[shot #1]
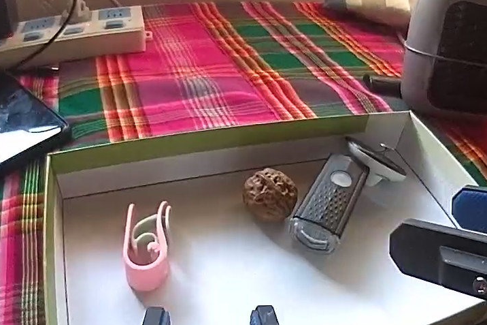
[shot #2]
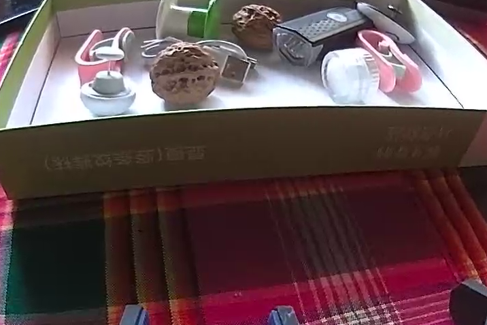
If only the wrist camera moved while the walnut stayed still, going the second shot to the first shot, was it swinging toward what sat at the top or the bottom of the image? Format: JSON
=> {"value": "the top"}
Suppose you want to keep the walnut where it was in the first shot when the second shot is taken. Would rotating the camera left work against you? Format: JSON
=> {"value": "no"}
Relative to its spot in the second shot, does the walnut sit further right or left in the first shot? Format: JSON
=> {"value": "right"}
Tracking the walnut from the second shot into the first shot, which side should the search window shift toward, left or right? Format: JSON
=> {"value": "right"}
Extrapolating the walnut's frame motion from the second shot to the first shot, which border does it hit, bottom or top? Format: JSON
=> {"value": "bottom"}
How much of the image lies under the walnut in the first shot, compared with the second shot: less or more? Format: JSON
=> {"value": "less"}
